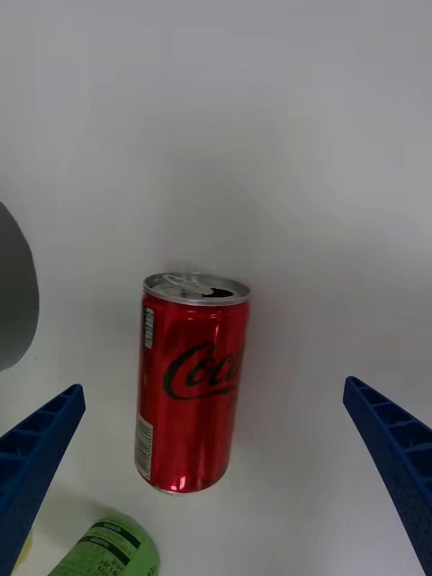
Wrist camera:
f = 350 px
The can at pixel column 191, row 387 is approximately 4.9 centimeters in width.
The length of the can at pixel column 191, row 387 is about 11.2 centimeters.
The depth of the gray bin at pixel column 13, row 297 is 23.9 centimeters.
